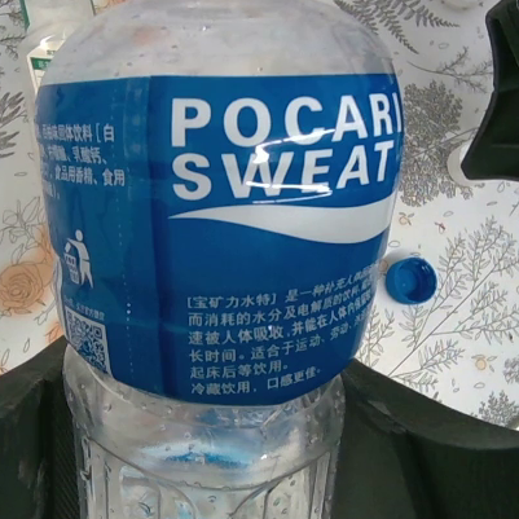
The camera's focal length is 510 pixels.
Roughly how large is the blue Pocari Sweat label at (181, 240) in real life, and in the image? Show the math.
Physical size ≈ 5.3 cm
Endpoints: (53, 241), (384, 239)
Apparent size = √((384 − 53)² + (241 − 239)²) = 331 px
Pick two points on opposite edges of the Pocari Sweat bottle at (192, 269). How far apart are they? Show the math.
Physical size ≈ 5.2 cm
Endpoints: (58, 269), (377, 269)
Apparent size = 377 − 58 = 319 px
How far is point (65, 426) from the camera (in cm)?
11.1
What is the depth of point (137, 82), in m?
0.07
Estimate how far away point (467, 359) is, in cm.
34.3
